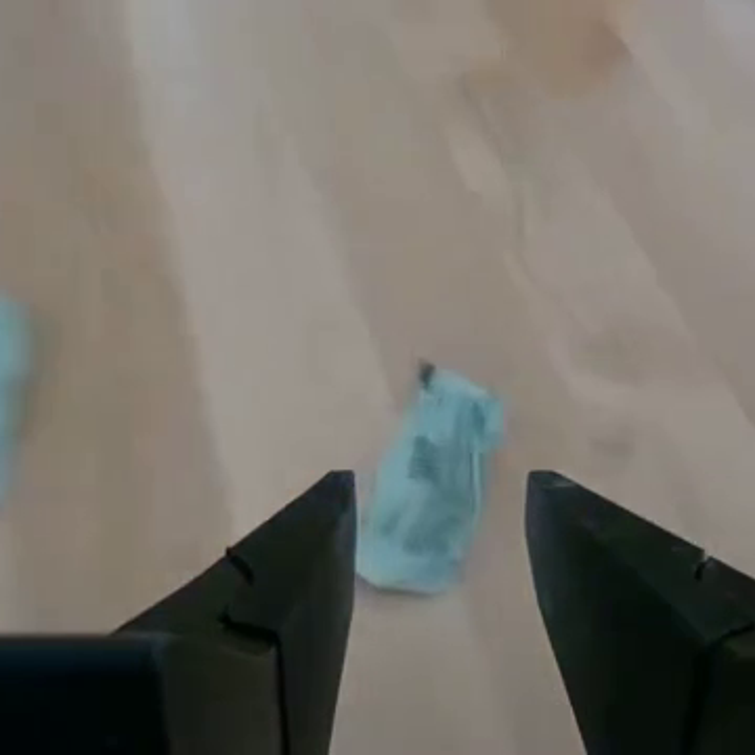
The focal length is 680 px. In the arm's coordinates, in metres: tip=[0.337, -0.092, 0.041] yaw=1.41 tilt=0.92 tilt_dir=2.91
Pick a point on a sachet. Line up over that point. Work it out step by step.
Sachet: pixel (433, 487)
Going straight down, the gripper lands at: (397, 585)
Offset right in the image: about 0.008 m
Offset up in the image: about 0.024 m
Image right, in the arm's axes = (cos(yaw), sin(yaw)) = (cos(1.41), sin(1.41)) = (0.160, 0.987)
Image up, in the arm's axes = (-sin(yaw), cos(yaw)) = (-0.987, 0.160)
Move = offset right * image right + offset up * image up = 0.008 * (0.160, 0.987) + 0.024 * (-0.987, 0.160) = (-0.022, 0.012) m
Target = tip + move = (0.337, -0.092) + (-0.022, 0.012) = (0.315, -0.080) m
Length of the move = sqrt((-0.022)^2 + 0.012^2) = 0.025 m
Lined up already (within 0.02 m)? 0.025 >= 0.02, so no
